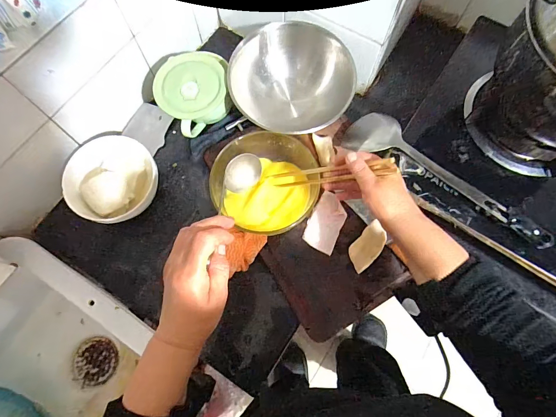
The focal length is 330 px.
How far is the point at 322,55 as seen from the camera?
57.2 cm

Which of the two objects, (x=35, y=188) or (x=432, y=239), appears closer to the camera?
(x=432, y=239)

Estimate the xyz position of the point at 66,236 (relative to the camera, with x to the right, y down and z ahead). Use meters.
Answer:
(-0.397, 0.052, 0.617)

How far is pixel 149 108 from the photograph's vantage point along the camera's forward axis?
2.220 feet

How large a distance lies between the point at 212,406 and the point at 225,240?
848 mm

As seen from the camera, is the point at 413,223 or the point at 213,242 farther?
the point at 413,223

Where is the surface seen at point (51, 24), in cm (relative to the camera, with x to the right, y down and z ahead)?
(-32.6, -26.4, 47.2)

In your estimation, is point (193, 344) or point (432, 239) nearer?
point (193, 344)

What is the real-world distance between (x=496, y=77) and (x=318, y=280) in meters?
0.43

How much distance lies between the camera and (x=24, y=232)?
1.959 ft

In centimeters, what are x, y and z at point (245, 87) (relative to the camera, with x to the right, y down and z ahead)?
(-5.9, -21.8, 59.2)

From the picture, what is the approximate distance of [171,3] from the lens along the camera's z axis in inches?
25.84

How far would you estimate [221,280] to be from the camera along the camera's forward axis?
1.107ft

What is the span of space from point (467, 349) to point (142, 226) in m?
0.54

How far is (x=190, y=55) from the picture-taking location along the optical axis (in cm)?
60.0

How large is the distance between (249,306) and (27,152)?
440 mm

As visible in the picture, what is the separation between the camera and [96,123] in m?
0.61

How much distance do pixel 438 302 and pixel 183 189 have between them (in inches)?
18.68

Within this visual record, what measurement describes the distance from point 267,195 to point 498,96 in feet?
1.32

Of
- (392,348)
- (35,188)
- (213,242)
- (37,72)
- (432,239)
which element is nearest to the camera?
(213,242)

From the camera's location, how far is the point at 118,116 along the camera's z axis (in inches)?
25.42

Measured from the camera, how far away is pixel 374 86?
2.334ft

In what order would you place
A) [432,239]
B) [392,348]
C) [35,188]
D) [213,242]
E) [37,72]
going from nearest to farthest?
1. [213,242]
2. [432,239]
3. [37,72]
4. [35,188]
5. [392,348]
